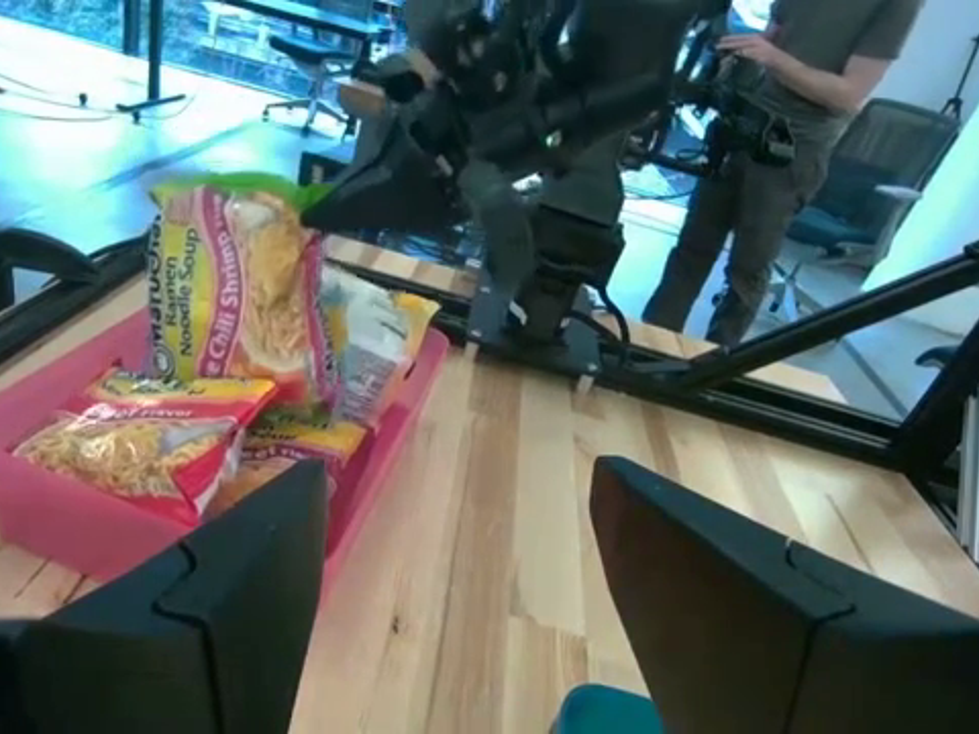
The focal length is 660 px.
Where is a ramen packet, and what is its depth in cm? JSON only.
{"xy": [239, 327], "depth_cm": 35.8}
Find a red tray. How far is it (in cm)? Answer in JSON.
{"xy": [72, 522], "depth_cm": 29.9}
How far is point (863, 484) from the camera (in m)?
0.568
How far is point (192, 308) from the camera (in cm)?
36.3
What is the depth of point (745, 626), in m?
0.068
